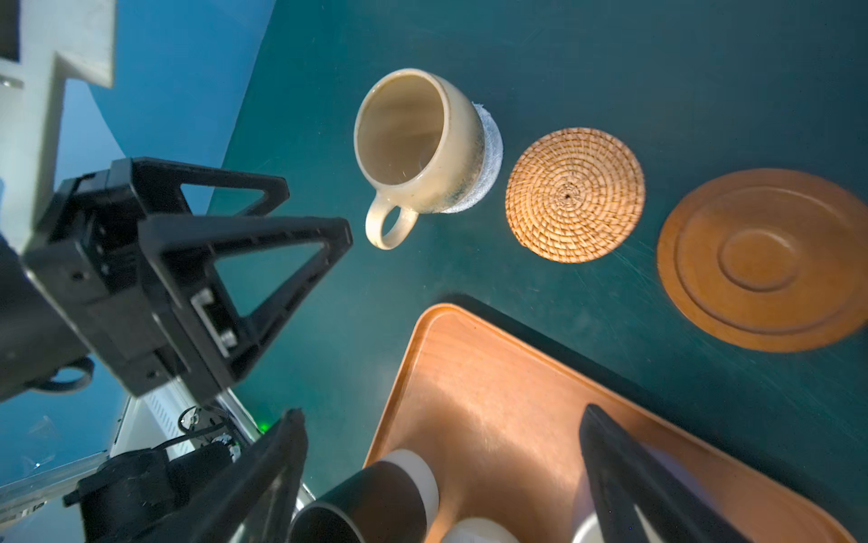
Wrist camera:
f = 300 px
[INFO] the orange-tan rattan disc left or right of hand: right
[INFO] distance from camera to the orange-tan rattan disc: 0.25 m
[INFO] Tool tip up/down in camera frame to the orange-tan rattan disc: up
